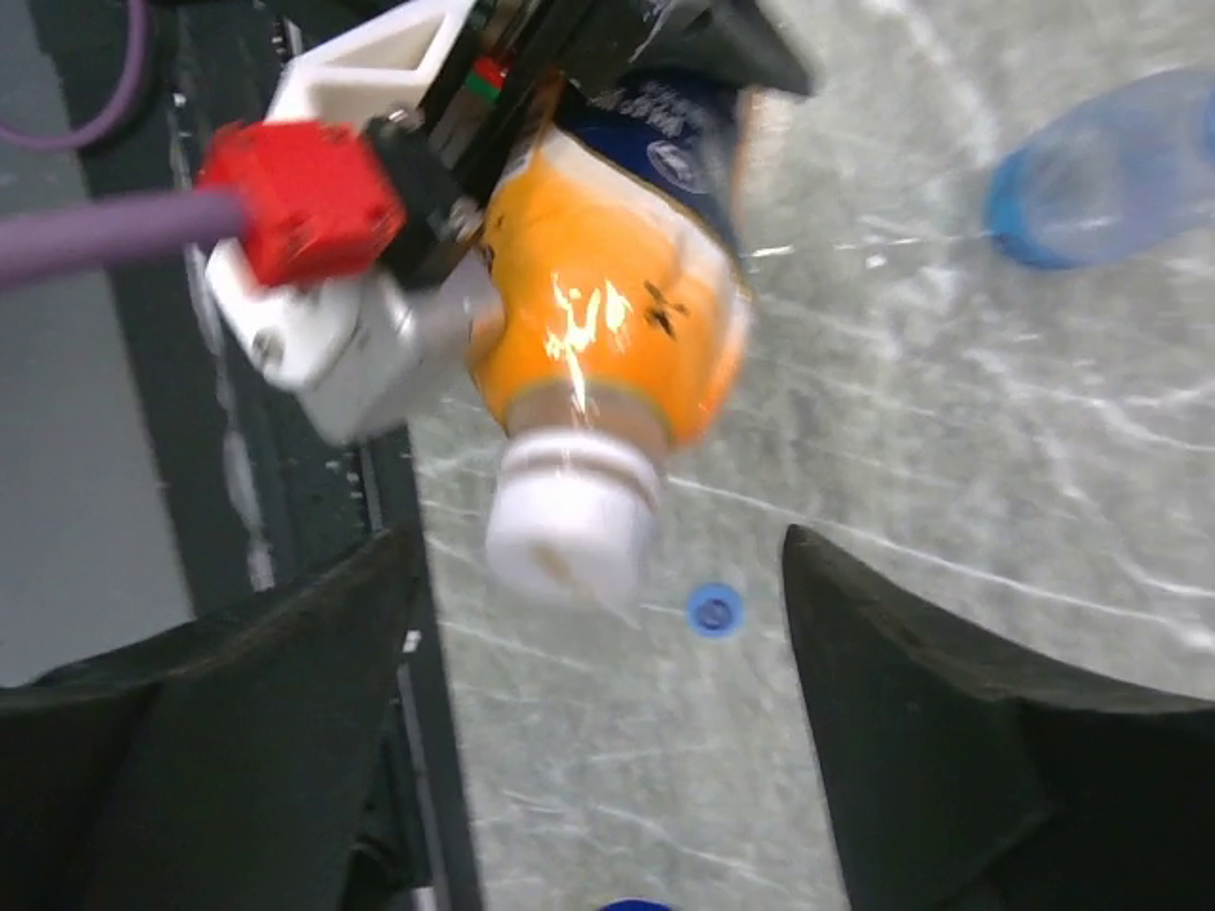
Q1. With two side-by-side cameras at this spot, which would have the smaller pixel offset between views: the small round blue plastic cap at <714, 606> or the bottle at <1115, 179>?
A1. the small round blue plastic cap

Q2. By the rule that equal-sized things look smaller with distance, which of two equal-sized objects at these positions would seem smallest, the bottle at <1115, 179> or the small round blue plastic cap at <714, 606>?
A2. the small round blue plastic cap

Q3. If a cloth is pulled across the picture starting from the left edge, which gets covered first: the white cap at <572, 530> or the bottle at <1115, 179>?
A3. the white cap

Q4. Sweeping across the image from its right edge, which of the bottle at <1115, 179> or the small round blue plastic cap at <714, 606> would the gripper draw level with first?
A4. the bottle

